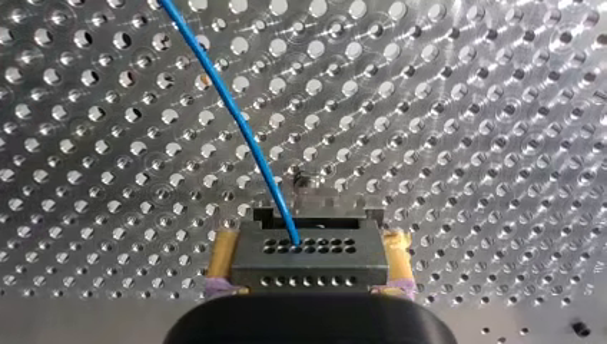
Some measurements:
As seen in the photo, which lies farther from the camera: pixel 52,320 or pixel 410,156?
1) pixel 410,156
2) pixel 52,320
2
